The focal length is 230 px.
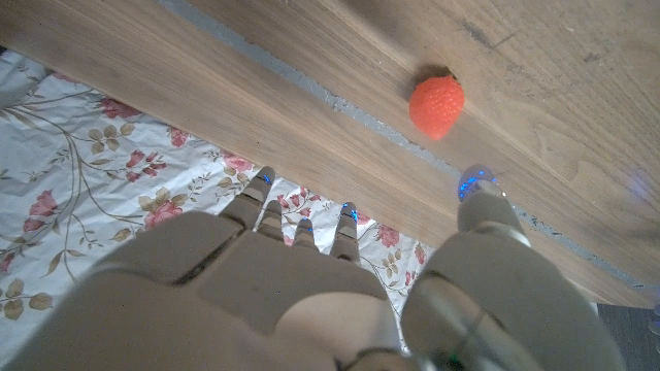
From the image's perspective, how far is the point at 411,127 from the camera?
25.2cm

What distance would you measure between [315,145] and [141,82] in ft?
0.822

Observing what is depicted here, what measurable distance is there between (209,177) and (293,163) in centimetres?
16.0

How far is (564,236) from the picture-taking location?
0.369m

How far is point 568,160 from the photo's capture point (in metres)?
0.233

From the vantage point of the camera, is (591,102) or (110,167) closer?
(591,102)

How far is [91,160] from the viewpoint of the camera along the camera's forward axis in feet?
1.195

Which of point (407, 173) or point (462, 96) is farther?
point (407, 173)

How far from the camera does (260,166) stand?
455mm

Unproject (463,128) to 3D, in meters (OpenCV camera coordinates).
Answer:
(0.132, -0.061, 0.234)

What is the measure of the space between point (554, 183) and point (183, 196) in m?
0.536

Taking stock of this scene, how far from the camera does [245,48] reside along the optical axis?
0.734ft

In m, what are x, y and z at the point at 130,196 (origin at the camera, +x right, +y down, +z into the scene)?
(-0.328, 0.004, 0.372)

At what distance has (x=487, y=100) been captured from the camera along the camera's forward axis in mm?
201

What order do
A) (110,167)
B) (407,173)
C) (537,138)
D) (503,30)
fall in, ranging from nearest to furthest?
(503,30)
(537,138)
(407,173)
(110,167)

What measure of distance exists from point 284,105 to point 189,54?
0.356 ft

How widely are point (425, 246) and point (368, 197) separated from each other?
25.5cm

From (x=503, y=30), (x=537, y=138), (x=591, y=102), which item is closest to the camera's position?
(x=503, y=30)

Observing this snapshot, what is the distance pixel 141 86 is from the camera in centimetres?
32.5

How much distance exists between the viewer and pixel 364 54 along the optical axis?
19.6 centimetres

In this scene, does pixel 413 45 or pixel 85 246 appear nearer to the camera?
pixel 413 45

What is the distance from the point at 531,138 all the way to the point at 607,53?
83mm

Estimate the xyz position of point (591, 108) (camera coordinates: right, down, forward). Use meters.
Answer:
(0.203, -0.062, 0.182)
